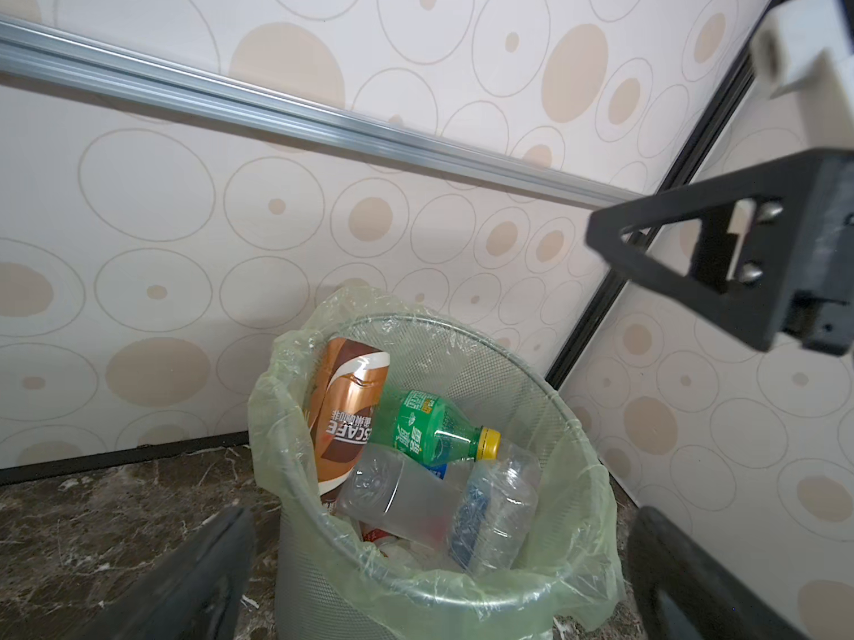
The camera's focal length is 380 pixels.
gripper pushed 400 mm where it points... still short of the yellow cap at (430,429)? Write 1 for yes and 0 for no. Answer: 0
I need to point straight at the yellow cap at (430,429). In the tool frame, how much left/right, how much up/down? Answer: 5 mm left, 157 mm down
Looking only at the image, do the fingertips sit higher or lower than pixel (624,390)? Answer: lower
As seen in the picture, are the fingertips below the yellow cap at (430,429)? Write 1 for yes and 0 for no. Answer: 1
